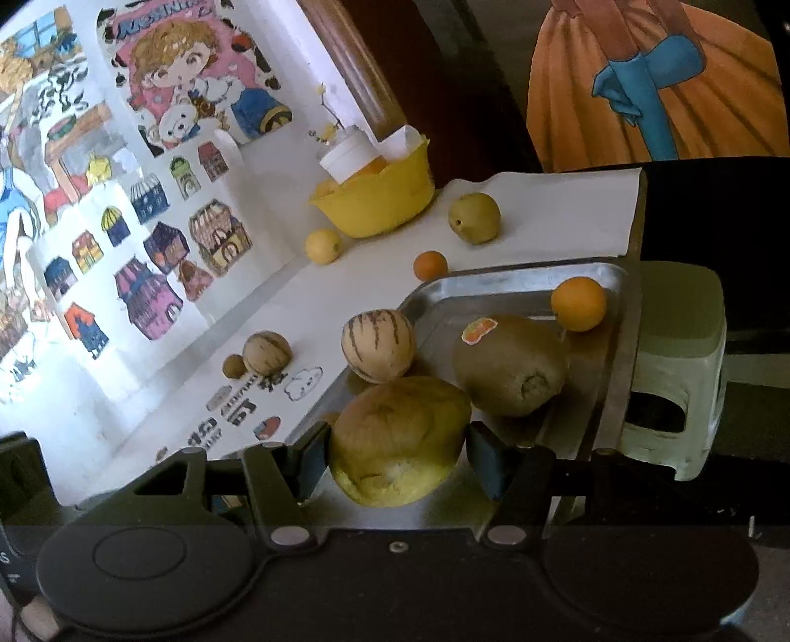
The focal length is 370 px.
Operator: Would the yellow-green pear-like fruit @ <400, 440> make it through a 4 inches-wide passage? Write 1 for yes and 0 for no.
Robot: 1
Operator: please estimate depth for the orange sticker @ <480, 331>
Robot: 7.0 inches.
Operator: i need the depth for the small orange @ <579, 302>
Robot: 7.6 inches.
